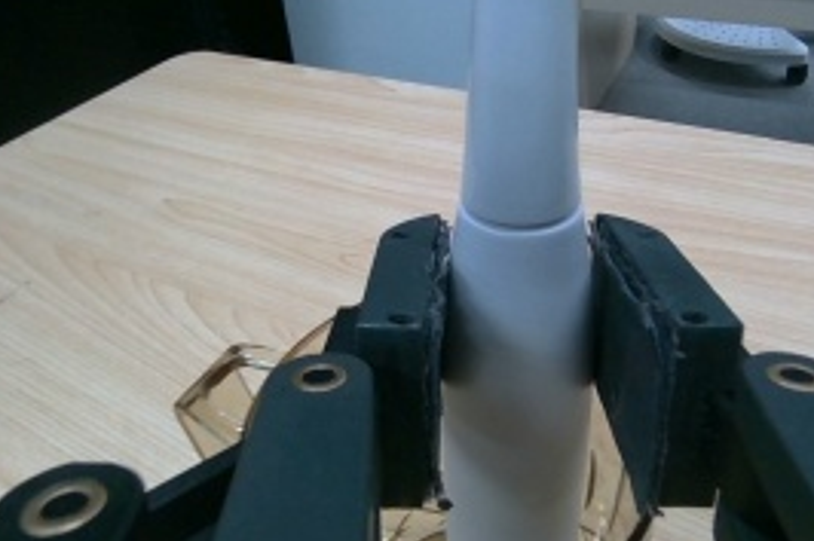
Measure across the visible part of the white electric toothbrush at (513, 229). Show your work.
Real size ≈ 1.7 cm
Edges: (457, 229), (586, 229)
Size in pixels = 586 - 457 = 129 px
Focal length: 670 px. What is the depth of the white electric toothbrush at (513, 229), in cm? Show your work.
Depth = focal length · real size / size in pixels = 670 · 1.7 / 129 = 8.8 cm
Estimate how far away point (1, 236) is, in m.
0.357
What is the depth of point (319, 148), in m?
0.413
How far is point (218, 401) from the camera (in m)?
0.252
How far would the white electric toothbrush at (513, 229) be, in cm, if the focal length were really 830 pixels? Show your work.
Depth = focal length · real size / size in pixels = 830 · 1.7 / 129 = 10.9 cm
